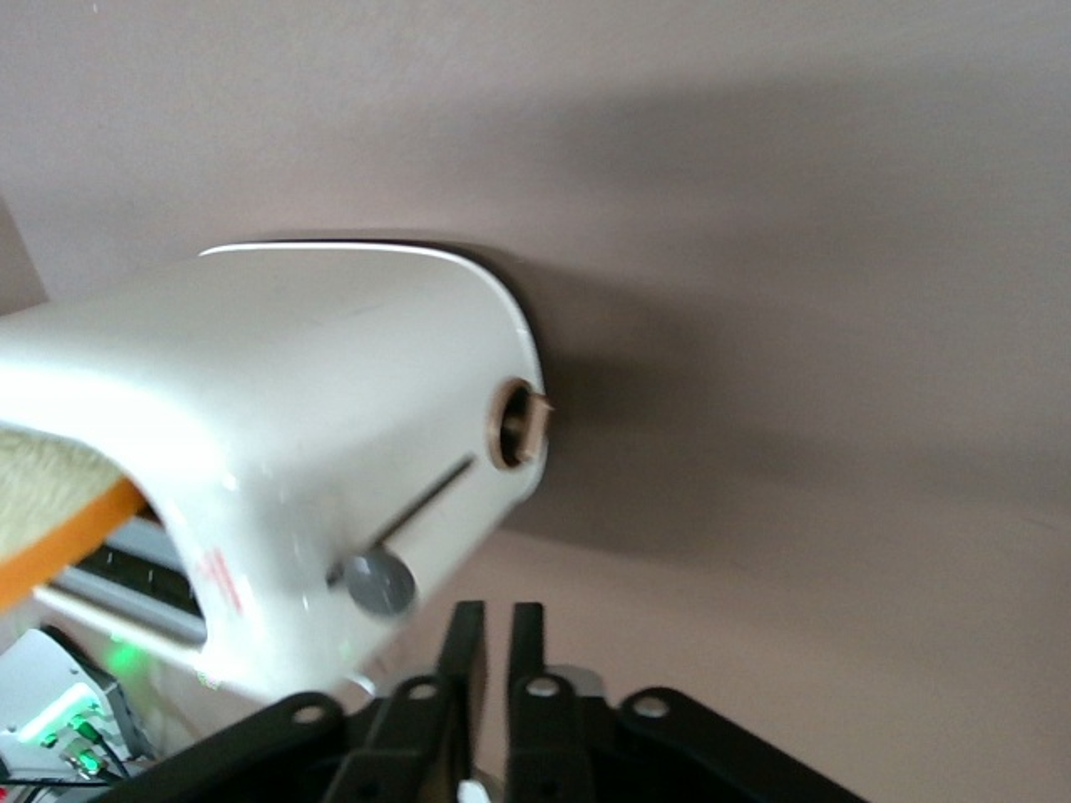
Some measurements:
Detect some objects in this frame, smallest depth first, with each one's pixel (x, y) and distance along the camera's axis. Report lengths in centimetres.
white electronic device: [317, 437]; 19.0 cm
bread slice: [61, 499]; 20.9 cm
white electronic device: [62, 715]; 79.3 cm

